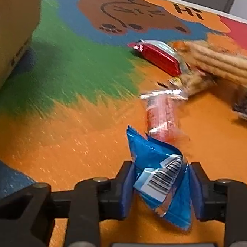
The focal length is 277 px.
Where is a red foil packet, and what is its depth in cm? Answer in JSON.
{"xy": [160, 55], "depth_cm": 28.4}
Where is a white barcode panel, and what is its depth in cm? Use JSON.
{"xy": [161, 178], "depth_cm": 14.0}
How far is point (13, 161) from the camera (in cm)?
15.6
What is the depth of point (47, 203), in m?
0.087
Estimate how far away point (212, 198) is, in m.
0.101
